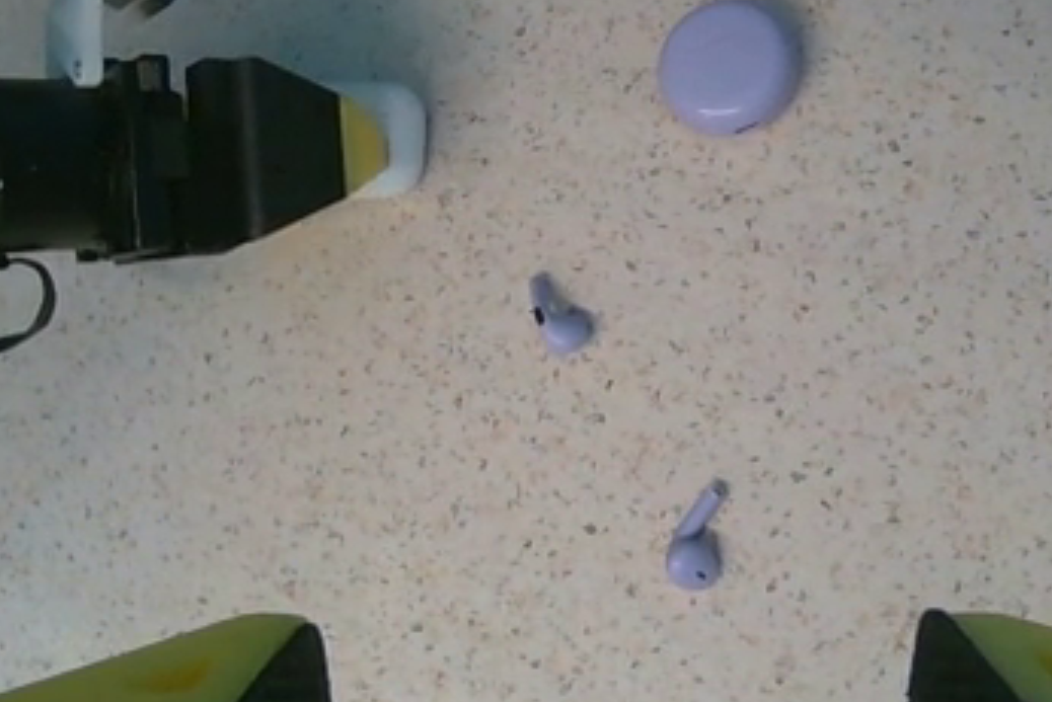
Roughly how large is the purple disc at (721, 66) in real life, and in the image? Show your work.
Real span: about 4.8 cm
Opposite edges: (661, 66), (798, 66)
Apparent span = 798 - 661 = 137 px
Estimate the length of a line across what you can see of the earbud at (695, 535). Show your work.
Real span: about 2.8 cm
Opposite edges: (693, 591), (697, 500)
Apparent span = sqrt((697 - 693)^2 + (591 - 500)^2) = 91 px
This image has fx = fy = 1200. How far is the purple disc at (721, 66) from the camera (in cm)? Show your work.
Distance = focal length * real span / apparent span = 1200 * 4.8 / 137 = 42.0 cm
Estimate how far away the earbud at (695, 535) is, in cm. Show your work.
Distance = focal length * real span / apparent span = 1200 * 2.8 / 91 = 36.9 cm
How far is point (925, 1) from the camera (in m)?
0.409
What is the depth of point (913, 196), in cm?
39.0
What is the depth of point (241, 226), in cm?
38.2
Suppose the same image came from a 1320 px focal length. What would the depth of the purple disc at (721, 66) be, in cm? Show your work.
Distance = focal length * real span / apparent span = 1320 * 4.8 / 137 = 46.2 cm
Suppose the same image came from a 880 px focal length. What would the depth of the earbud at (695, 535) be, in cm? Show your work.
Distance = focal length * real span / apparent span = 880 * 2.8 / 91 = 27.1 cm
